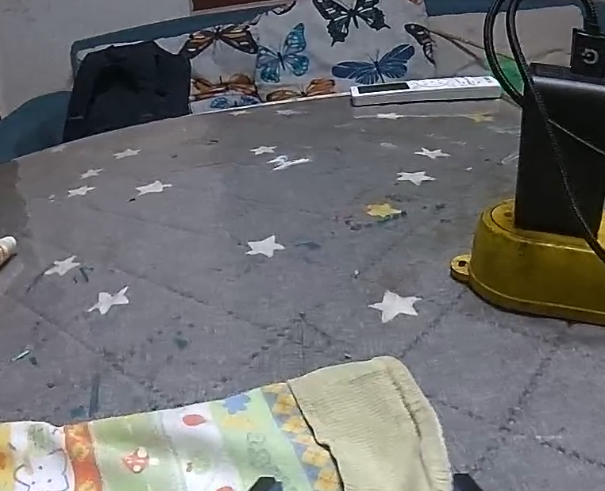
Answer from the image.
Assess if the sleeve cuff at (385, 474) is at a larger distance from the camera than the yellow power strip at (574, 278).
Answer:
Nope
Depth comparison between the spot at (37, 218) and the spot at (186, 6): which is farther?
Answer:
The spot at (186, 6)
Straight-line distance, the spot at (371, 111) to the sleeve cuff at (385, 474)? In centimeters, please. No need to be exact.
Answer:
~43 centimetres
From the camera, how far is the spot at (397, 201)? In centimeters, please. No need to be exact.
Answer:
~34 centimetres
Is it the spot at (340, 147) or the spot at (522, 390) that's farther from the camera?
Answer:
The spot at (340, 147)
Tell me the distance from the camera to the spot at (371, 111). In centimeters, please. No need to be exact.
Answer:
~54 centimetres
